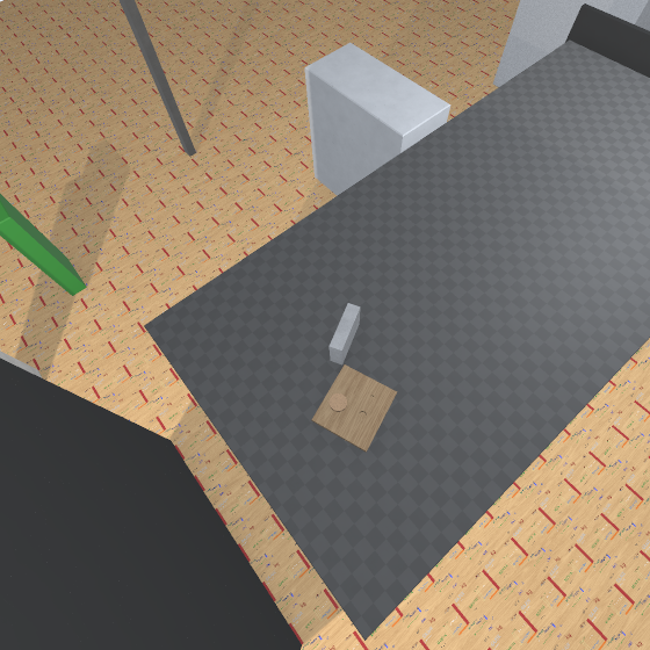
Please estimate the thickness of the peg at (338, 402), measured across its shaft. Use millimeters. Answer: about 40 mm
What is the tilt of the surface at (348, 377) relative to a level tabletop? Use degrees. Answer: about 0°
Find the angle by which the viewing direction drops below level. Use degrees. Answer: about 63°
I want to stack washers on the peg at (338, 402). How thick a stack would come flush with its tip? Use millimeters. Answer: about 9 mm
